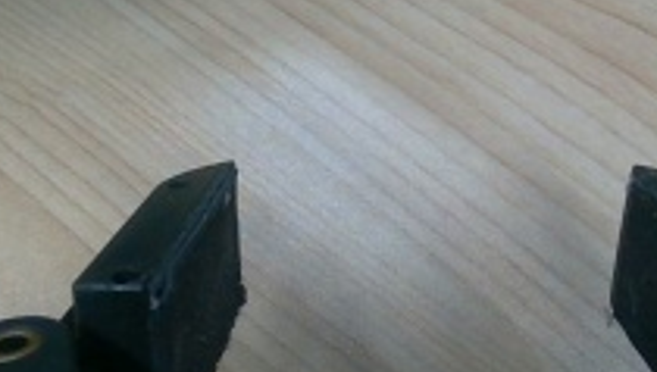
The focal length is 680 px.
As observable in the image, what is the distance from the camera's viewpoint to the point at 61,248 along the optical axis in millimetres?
126

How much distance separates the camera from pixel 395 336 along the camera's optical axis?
0.393ft

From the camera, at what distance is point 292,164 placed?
0.135 m

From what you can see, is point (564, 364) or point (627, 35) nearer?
point (564, 364)

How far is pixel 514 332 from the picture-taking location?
12.1cm

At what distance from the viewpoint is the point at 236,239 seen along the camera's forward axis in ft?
0.316

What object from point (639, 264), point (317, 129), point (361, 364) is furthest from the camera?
point (317, 129)

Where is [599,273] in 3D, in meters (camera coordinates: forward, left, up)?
(0.126, -0.051, -0.017)

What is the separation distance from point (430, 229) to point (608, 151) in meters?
0.043

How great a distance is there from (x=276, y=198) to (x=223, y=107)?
2.4 cm

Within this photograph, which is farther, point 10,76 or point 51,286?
point 10,76

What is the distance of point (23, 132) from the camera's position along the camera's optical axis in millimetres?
137

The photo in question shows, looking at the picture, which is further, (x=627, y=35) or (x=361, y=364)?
(x=627, y=35)

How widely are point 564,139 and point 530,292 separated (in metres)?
0.035

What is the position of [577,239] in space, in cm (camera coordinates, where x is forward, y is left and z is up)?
(12.9, -4.8, -1.0)

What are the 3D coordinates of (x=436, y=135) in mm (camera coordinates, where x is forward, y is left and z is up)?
(139, -22, 10)

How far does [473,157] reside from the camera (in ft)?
0.448

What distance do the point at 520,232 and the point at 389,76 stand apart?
4.3cm

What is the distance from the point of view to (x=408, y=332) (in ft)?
0.394

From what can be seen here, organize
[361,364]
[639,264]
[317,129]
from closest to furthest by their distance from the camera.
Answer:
[639,264], [361,364], [317,129]

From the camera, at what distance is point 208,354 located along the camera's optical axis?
8.4 cm
